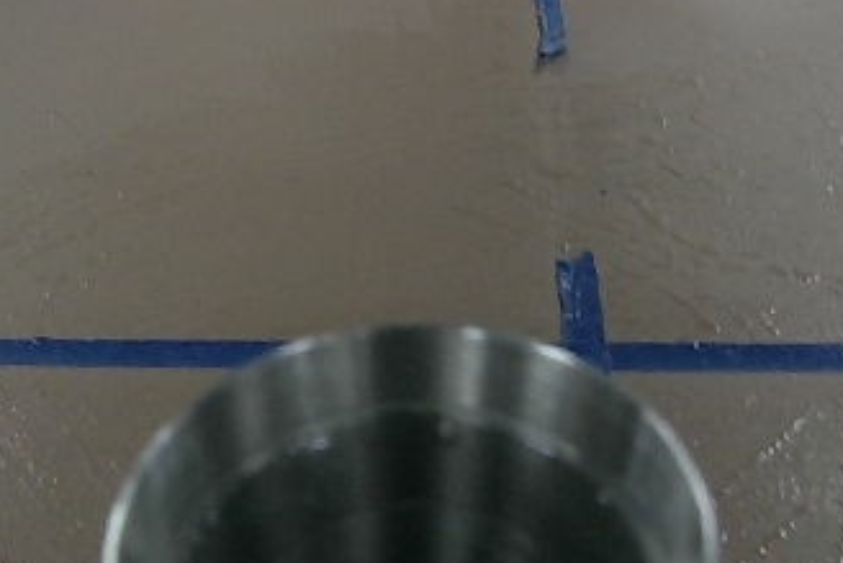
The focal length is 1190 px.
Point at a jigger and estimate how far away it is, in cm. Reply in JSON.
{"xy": [412, 533], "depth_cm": 11.7}
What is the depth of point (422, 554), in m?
0.12
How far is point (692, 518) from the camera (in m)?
0.10
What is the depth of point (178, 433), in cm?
10.6
